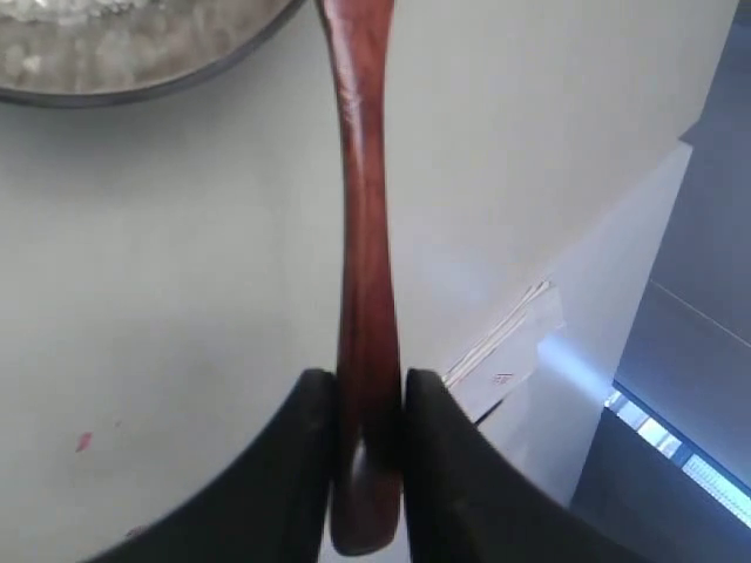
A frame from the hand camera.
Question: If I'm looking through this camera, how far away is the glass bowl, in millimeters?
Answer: About 151 millimetres

